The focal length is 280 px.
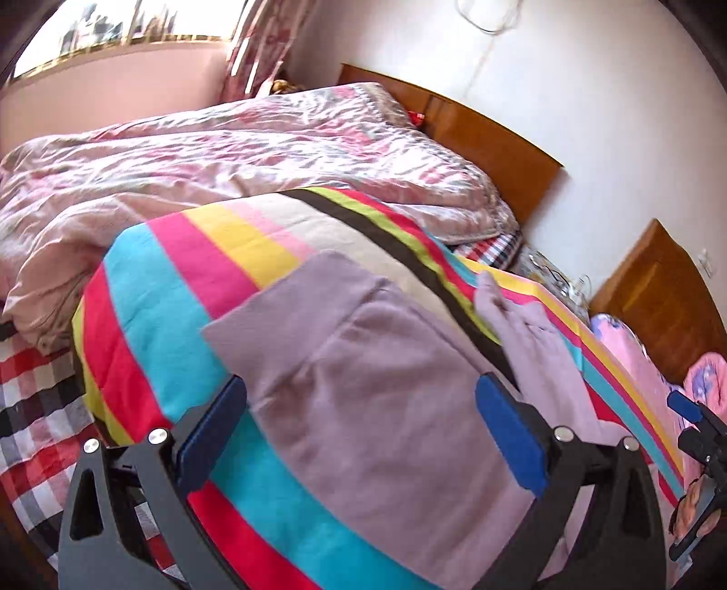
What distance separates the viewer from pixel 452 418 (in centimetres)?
17.8

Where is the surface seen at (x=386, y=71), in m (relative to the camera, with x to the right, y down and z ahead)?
(0.153, -1.439, 1.346)

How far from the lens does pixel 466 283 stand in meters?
0.39

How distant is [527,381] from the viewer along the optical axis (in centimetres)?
24.0

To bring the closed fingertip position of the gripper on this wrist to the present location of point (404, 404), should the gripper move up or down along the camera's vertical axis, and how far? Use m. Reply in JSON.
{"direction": "down", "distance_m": 0.035}

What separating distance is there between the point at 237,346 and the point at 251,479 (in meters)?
0.09

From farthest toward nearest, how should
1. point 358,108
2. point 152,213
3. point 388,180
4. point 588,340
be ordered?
point 358,108 > point 388,180 > point 588,340 > point 152,213

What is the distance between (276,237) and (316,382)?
15.0 centimetres

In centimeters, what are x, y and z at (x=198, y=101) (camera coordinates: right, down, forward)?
(-106.9, -128.3, 125.9)

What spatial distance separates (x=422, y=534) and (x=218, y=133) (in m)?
1.18

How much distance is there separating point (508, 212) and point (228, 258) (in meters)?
1.38

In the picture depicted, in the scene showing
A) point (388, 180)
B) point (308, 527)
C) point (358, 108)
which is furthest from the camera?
point (358, 108)

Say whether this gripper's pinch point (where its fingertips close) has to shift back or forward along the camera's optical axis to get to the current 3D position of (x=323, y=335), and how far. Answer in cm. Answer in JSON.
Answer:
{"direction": "forward", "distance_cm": 4.8}

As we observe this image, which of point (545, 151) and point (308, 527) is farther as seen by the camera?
point (545, 151)

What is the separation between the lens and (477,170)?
1.20 metres

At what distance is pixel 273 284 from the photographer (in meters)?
0.20

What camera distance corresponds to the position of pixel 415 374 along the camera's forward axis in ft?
0.61

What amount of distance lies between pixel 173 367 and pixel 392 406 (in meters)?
0.14

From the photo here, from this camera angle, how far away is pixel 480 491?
0.15 meters

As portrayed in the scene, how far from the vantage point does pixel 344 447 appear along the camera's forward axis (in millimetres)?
144

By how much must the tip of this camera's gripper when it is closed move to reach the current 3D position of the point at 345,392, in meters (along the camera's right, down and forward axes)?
(-0.010, 0.022, 0.032)

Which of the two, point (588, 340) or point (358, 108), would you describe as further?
point (358, 108)

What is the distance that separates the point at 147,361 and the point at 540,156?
1.61 metres

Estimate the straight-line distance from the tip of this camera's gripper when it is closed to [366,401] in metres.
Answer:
0.04

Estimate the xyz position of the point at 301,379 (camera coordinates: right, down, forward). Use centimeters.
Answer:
(-3.6, 4.8, 15.7)

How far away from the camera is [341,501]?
0.12m
